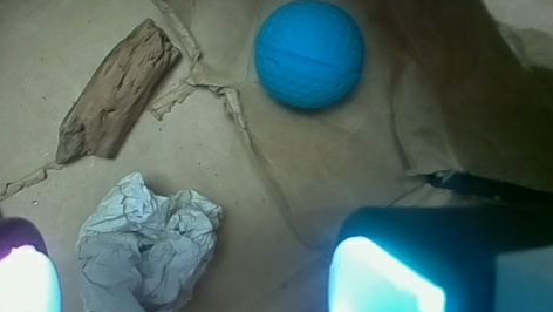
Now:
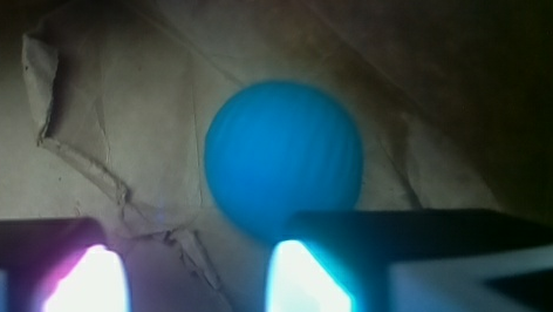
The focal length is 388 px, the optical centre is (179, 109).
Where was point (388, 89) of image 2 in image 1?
[399, 34]
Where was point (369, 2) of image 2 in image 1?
out of view
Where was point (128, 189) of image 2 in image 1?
[201, 52]
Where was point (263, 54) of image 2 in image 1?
out of view
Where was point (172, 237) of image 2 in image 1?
[222, 91]
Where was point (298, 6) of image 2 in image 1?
out of view
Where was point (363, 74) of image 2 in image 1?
[386, 19]
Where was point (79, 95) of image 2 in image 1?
out of view
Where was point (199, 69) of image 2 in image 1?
out of view
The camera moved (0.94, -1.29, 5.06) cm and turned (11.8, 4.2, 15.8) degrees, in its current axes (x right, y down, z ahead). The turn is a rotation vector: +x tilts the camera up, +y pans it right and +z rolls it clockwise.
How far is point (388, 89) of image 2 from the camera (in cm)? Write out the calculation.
Same point in image 1: (399, 34)
Lens distortion: too large to triangulate
Estimated depth ≈ 10.3 cm
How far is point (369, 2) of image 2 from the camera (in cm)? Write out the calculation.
Same point in image 1: out of view, so can't triangulate
Estimated depth ≈ 8.8 cm
